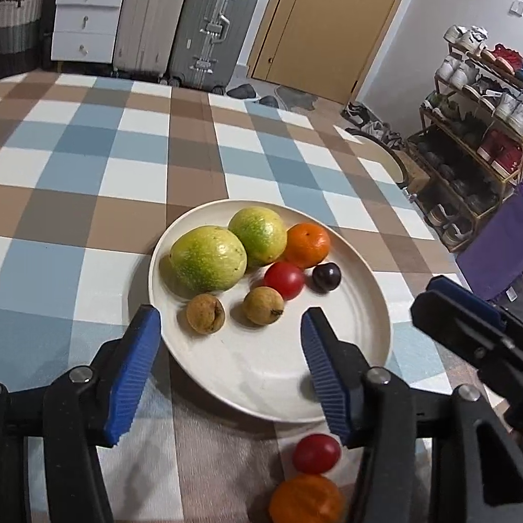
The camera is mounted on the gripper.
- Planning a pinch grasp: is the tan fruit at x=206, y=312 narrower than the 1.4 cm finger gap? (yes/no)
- No.
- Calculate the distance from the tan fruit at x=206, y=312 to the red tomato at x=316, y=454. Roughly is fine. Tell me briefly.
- 13 cm
